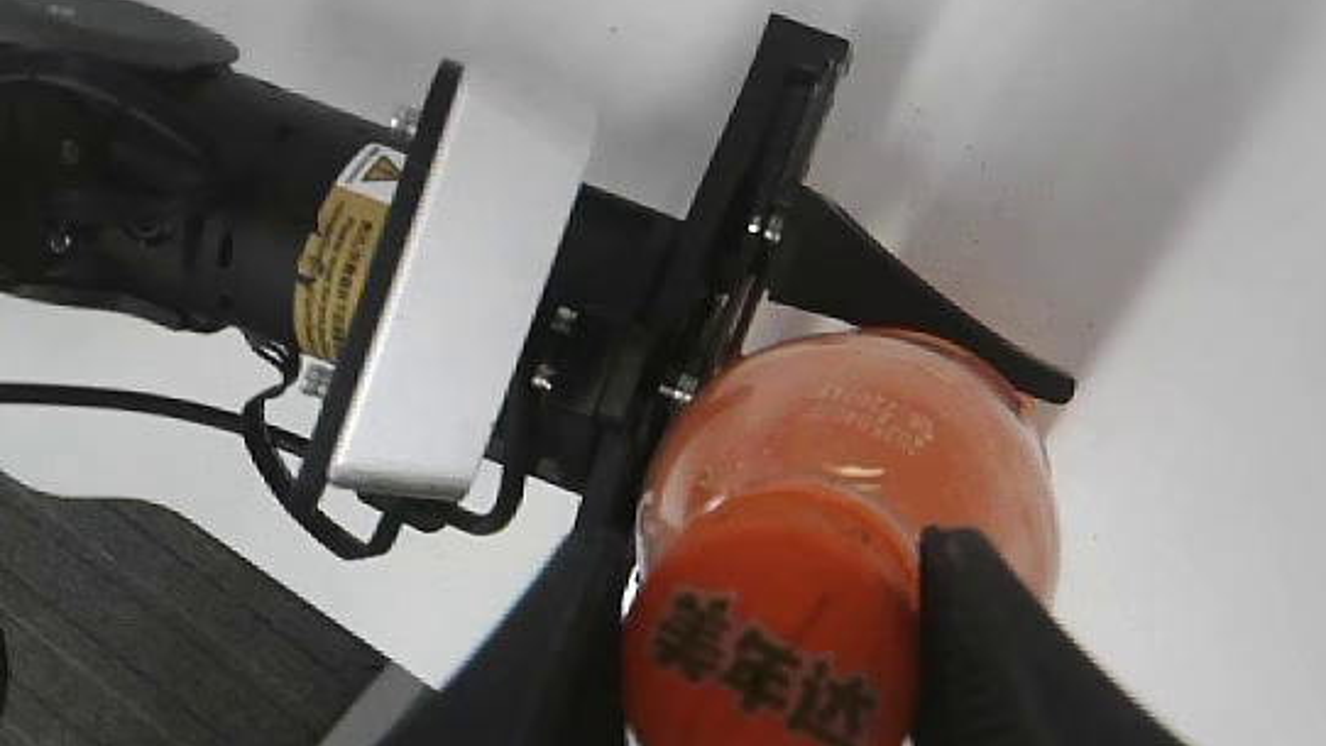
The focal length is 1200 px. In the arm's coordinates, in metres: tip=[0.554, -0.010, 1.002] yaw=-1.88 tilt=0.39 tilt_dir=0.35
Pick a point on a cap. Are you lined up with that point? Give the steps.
Cap: at (774, 622)
Going straight down, the gripper lands at: (776, 621)
Offset right in the image ~ 0.002 m
Offset up in the image ~ 0.004 m
Image right, in the arm's axes = (cos(yaw), sin(yaw)) = (cos(-1.88), sin(-1.88)) = (-0.304, -0.953)
Image up, in the arm's axes = (-sin(yaw), cos(yaw)) = (0.953, -0.304)
Move = offset right * image right + offset up * image up = 0.002 * (-0.304, -0.953) + 0.004 * (0.953, -0.304) = (0.003, -0.003) m
New position = tip + move = (0.554, -0.010) + (0.003, -0.003) = (0.557, -0.013) m
Distance to move = sqrt(0.003**2 + (-0.003)**2) = 0.004 m
Lined up (within 0.02 m)? 0.004 < 0.02, so yes
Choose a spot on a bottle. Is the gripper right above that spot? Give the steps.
Bottle: at (796, 483)
Going straight down, the gripper lands at: (776, 621)
Offset right in the image ~ 0.000 m
Offset up in the image ~ 0.013 m
Image right, in the arm's axes = (cos(yaw), sin(yaw)) = (cos(-1.88), sin(-1.88)) = (-0.304, -0.953)
Image up, in the arm's axes = (-sin(yaw), cos(yaw)) = (0.953, -0.304)
Move = offset right * image right + offset up * image up = 0.000 * (-0.304, -0.953) + 0.013 * (0.953, -0.304) = (0.012, -0.004) m
New position = tip + move = (0.554, -0.010) + (0.012, -0.004) = (0.566, -0.014) m
Distance to move = sqrt(0.012**2 + (-0.004)**2) = 0.013 m
Lined up (within 0.02 m)? 0.013 < 0.02, so yes
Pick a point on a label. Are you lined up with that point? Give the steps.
Label: at (338, 250)
Going straight down, the gripper lands at: (776, 621)
Offset right in the image ~ -0.120 m
Offset up in the image ~ 0.034 m
Image right, in the arm's axes = (cos(yaw), sin(yaw)) = (cos(-1.88), sin(-1.88)) = (-0.304, -0.953)
Image up, in the arm's axes = (-sin(yaw), cos(yaw)) = (0.953, -0.304)
Move = offset right * image right + offset up * image up = -0.120 * (-0.304, -0.953) + 0.034 * (0.953, -0.304) = (0.069, 0.104) m
New position = tip + move = (0.554, -0.010) + (0.069, 0.104) = (0.623, 0.094) m
Distance to move = sqrt(0.069**2 + 0.104**2) = 0.125 m
Lined up (within 0.02 m)? 0.125 >= 0.02, so no
